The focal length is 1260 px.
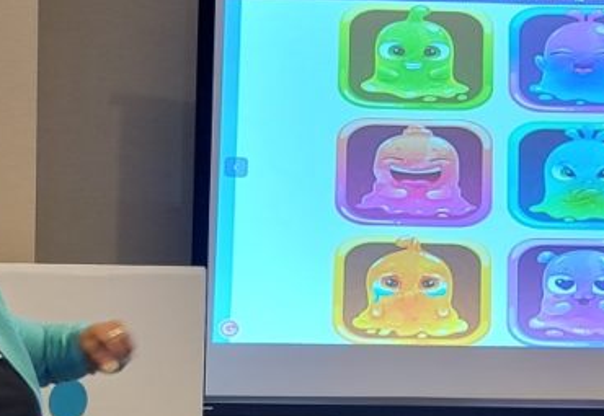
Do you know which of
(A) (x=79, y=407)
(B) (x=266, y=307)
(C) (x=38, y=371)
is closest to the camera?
(C) (x=38, y=371)

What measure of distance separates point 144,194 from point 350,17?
779 millimetres

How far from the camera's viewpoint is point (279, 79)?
134 inches

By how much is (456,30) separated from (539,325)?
0.84 m

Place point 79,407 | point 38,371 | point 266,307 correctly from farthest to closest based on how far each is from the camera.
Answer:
point 266,307
point 79,407
point 38,371

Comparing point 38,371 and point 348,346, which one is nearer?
point 38,371

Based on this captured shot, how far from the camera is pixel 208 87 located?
3.38 metres

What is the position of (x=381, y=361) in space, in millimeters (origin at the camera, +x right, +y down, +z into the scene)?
(211, 409, 3346)

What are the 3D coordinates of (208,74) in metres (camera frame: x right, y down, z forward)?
(-0.25, -0.35, 3.38)

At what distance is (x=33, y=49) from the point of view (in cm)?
314

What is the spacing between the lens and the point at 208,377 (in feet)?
11.0

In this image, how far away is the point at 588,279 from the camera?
3393mm

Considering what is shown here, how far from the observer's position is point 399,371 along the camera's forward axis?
334 centimetres

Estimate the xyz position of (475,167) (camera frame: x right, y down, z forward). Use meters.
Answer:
(0.47, -0.11, 3.43)

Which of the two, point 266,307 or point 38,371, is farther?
point 266,307

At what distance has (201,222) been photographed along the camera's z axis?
3344 millimetres

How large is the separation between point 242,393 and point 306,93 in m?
0.82

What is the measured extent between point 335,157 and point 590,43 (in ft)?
2.55

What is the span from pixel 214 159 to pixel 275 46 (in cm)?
35

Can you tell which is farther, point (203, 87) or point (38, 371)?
point (203, 87)

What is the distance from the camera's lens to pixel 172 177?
12.0ft

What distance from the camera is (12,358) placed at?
190 centimetres

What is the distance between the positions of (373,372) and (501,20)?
3.39 ft
